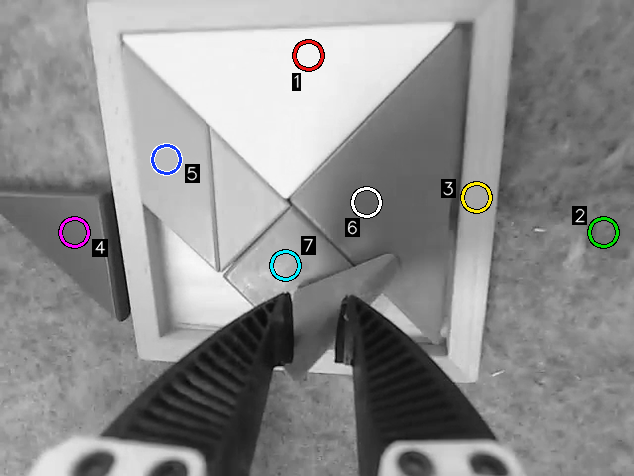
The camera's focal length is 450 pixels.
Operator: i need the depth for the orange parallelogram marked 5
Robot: ~0.154 m.
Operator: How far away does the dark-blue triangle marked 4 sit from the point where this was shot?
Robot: ~0.166 m.
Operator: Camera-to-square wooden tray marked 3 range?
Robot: ~0.144 m.
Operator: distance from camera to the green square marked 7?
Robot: ~0.155 m.
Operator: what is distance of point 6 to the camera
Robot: ~0.147 m.
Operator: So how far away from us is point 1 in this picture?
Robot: ~0.137 m.
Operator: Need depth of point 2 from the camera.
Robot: ~0.143 m.
